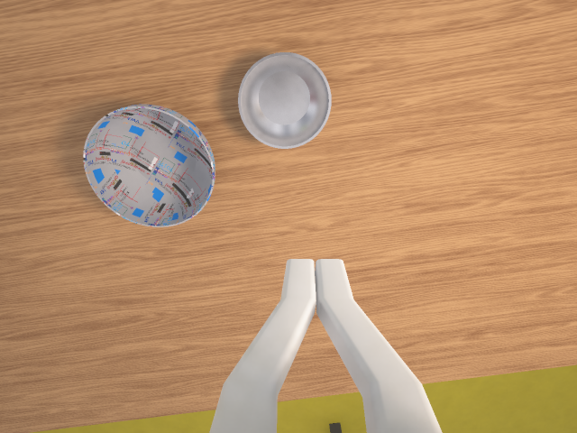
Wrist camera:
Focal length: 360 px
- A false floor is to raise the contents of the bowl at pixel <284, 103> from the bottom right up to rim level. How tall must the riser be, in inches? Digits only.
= 1.2
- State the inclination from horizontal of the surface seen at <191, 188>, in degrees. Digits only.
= 44
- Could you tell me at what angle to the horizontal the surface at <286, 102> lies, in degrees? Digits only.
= 0
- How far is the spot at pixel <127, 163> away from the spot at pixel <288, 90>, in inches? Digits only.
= 9.2
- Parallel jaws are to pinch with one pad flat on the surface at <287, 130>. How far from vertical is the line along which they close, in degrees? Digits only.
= 37
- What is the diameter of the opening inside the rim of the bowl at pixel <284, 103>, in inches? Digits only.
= 4.1
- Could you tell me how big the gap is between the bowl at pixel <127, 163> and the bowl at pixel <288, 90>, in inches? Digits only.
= 1.9
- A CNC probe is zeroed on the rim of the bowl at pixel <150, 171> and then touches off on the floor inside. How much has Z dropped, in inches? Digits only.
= 2.3
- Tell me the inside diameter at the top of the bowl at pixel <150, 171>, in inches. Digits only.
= 5.8
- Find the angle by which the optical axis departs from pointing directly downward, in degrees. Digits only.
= 28
